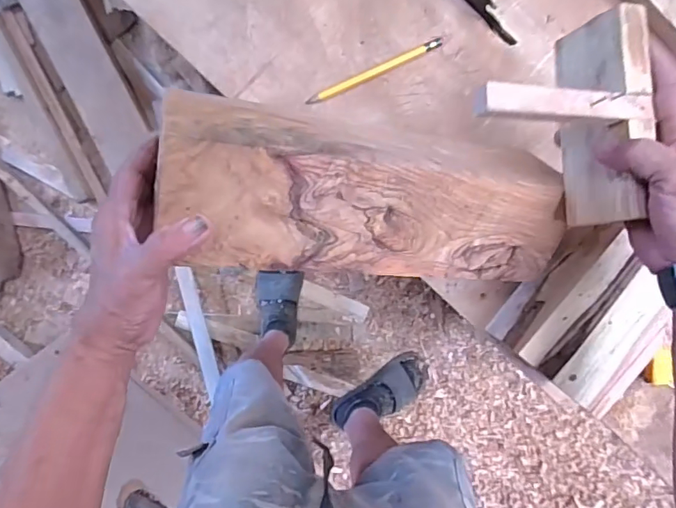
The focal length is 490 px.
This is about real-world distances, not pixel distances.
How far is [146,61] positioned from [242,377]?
31.10 inches

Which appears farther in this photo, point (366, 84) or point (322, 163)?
point (366, 84)

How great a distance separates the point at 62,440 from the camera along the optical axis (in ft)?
1.04

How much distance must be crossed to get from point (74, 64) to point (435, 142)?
3.322ft

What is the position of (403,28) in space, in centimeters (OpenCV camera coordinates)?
(7.2, -25.0, 53.6)

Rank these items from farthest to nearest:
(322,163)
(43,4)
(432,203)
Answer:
(43,4), (432,203), (322,163)

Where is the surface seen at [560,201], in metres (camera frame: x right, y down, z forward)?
(0.194, -0.046, 0.430)

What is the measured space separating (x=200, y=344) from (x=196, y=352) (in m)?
0.04

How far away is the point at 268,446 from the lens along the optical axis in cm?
55.2

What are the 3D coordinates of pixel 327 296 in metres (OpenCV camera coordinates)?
(-0.026, 0.103, 1.186)

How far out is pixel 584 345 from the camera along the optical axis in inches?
18.75

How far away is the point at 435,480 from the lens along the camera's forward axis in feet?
2.13

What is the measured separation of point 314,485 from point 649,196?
0.43 m

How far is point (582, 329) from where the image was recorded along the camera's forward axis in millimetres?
476

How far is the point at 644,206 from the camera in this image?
13.97 inches

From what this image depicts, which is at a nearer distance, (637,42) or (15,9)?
(637,42)

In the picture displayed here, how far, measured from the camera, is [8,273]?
48.17 inches

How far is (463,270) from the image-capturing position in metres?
0.45

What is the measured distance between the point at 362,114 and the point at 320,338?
766 mm

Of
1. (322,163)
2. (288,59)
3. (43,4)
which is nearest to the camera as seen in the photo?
(322,163)

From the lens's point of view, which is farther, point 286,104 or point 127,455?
point 127,455

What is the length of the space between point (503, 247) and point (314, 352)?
829 mm

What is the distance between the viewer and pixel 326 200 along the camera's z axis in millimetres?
361
